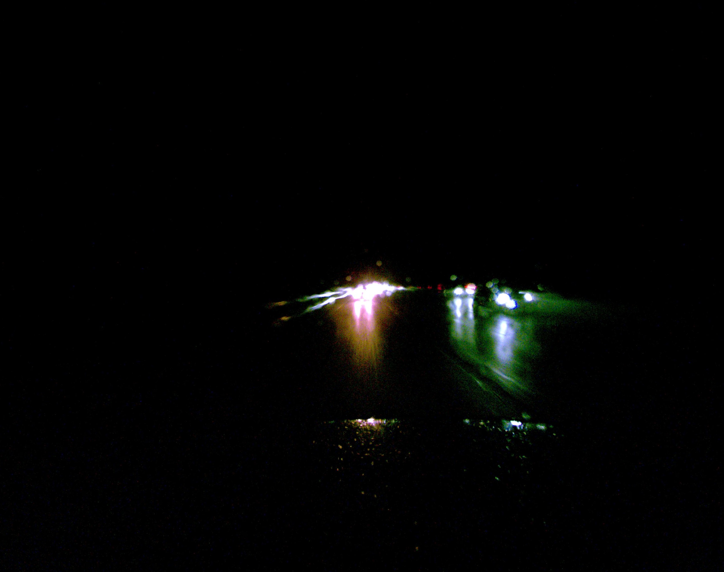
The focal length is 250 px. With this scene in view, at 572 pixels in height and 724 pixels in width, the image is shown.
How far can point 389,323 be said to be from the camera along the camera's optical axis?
37.2ft

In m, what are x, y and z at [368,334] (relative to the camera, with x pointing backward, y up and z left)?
(-8.90, -1.59, -0.17)

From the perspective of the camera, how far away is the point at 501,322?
10.3m

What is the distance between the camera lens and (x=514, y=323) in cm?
1014

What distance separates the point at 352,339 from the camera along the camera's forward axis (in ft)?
26.3

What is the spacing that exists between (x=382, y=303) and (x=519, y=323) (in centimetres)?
1421

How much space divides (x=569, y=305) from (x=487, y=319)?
905 cm

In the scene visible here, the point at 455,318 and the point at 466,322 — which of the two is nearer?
the point at 466,322

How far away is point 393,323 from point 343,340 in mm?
4074

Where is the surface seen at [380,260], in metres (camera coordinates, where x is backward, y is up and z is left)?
(-3.24, 0.36, -0.22)

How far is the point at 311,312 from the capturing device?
16.8 m

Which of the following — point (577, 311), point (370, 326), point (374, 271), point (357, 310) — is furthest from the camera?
point (357, 310)

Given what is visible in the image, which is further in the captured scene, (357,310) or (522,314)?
(357,310)

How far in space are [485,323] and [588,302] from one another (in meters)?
11.4

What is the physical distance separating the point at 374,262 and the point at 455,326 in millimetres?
7416

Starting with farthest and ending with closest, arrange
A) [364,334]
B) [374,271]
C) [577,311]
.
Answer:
[577,311], [364,334], [374,271]

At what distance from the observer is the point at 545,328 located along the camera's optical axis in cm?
886

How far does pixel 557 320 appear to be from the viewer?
1044 cm

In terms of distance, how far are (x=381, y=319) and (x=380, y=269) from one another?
9595mm

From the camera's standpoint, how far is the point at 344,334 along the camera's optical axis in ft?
29.4

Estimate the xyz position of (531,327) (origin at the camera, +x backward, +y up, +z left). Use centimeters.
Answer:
(-920, -139, -607)

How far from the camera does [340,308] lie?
20154 mm

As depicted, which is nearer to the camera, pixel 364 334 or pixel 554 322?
pixel 364 334
